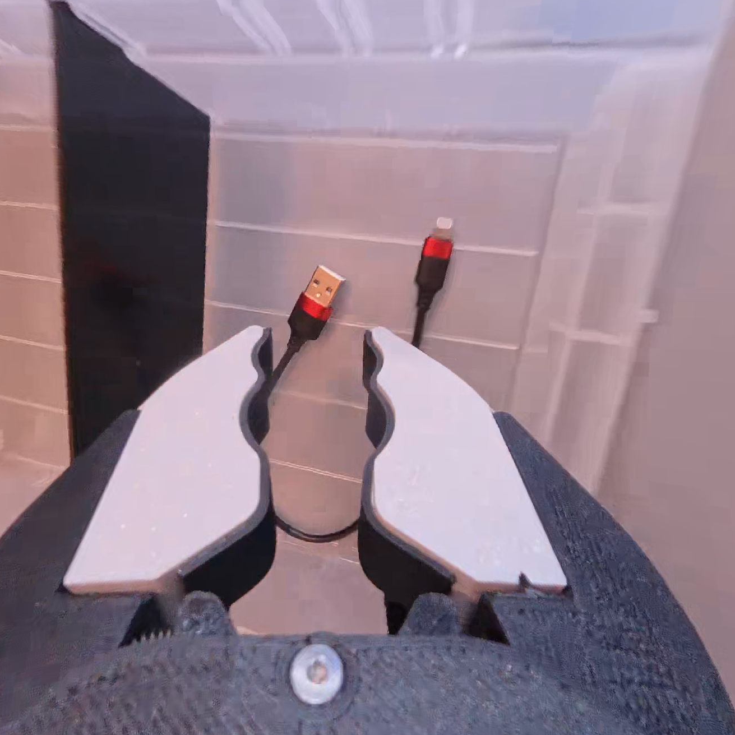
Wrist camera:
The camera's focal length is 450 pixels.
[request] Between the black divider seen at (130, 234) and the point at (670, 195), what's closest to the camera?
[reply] point at (670, 195)
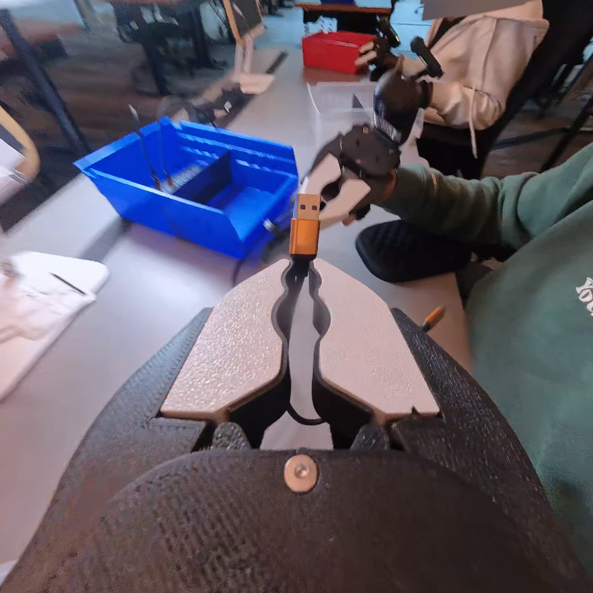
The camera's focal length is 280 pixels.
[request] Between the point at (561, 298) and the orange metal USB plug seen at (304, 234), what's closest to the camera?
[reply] orange metal USB plug seen at (304, 234)
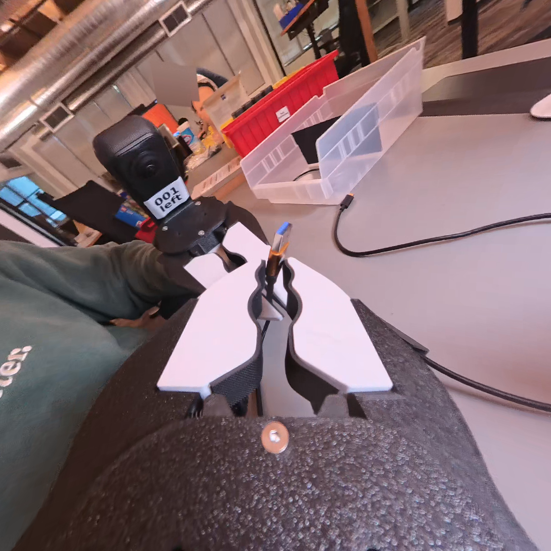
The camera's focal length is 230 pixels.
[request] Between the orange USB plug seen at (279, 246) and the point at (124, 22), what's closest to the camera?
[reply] orange USB plug seen at (279, 246)
